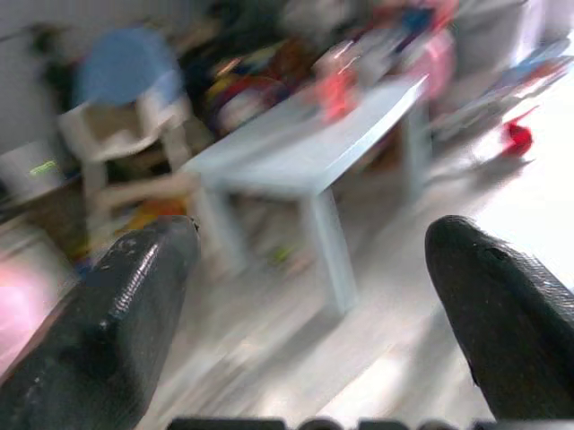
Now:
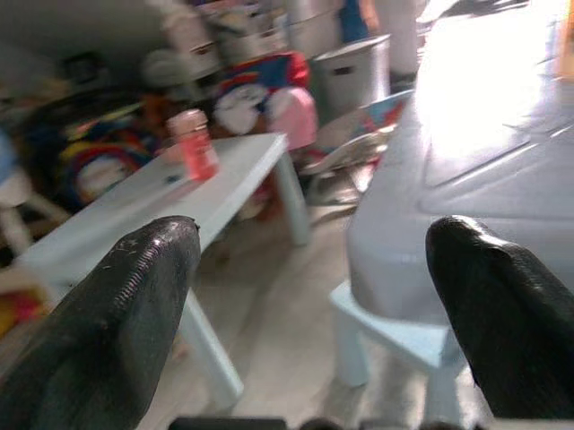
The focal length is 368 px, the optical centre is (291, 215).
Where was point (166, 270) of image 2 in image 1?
on the gripper
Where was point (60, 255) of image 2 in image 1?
[218, 163]
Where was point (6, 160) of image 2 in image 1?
[173, 87]
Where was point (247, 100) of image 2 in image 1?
[384, 49]
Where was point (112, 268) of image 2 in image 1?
on the gripper
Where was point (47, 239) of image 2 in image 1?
[205, 151]
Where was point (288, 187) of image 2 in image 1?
[412, 138]
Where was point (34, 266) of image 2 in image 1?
[195, 173]
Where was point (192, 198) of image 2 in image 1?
[330, 130]
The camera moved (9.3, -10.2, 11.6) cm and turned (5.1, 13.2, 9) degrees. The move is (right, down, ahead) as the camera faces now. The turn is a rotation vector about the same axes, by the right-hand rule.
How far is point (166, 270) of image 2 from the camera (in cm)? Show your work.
In image 1: it moves with the camera, so can't triangulate
Depth by eye ≈ 8.1 cm
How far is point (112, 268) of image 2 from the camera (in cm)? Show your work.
In image 1: it moves with the camera, so can't triangulate
Depth by eye ≈ 7.0 cm
